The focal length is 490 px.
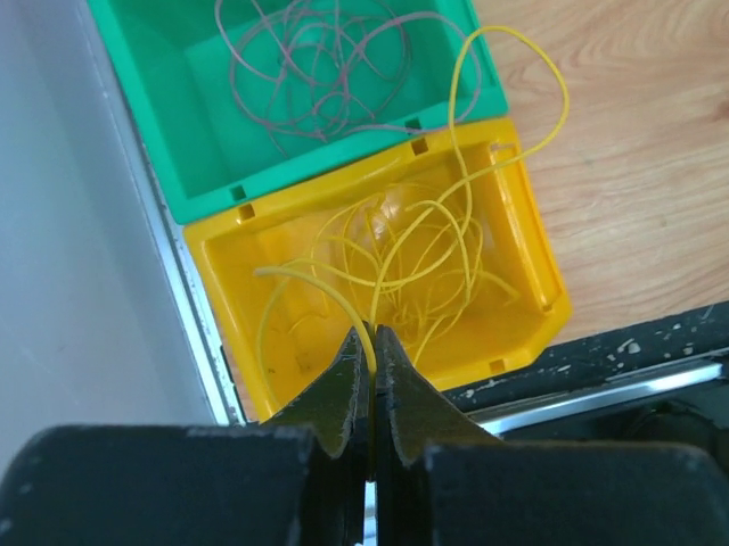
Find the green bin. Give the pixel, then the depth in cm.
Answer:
[171,126], 25.3 cm

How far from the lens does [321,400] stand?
0.290 ft

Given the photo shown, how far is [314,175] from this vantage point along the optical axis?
0.24 m

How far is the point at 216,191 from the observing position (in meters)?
0.24

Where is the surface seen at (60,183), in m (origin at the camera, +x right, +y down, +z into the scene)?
(-0.178, -0.052, 0.292)

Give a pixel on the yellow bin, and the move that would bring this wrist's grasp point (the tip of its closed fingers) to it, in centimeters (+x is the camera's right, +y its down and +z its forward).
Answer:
(553, 308), offset (10.0, 0.1, 11.7)

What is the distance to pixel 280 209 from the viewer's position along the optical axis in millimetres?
240

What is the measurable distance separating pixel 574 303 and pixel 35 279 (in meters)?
0.31

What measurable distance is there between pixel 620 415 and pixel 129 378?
0.31m

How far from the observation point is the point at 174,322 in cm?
37.1

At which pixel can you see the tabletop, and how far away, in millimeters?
(706, 137), 292 millimeters

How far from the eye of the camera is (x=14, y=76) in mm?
278

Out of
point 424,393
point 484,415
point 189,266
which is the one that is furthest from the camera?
point 189,266

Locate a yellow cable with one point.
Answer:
[340, 296]

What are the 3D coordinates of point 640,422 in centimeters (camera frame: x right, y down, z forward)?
(17.2, 9.3, 29.8)

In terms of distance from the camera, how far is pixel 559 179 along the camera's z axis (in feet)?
0.99

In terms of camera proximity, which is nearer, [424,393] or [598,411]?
[424,393]

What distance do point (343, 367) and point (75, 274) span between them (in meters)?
0.24

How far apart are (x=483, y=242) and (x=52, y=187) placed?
255mm

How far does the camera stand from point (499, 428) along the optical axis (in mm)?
322

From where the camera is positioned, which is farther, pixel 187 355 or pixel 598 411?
pixel 187 355
